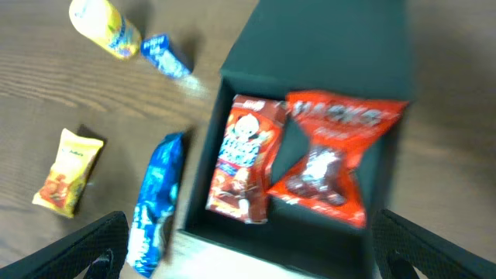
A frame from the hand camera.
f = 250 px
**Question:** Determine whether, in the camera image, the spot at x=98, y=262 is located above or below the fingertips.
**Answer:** below

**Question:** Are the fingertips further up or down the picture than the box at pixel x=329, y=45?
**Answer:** down

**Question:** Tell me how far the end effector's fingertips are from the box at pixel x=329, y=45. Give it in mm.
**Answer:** 287

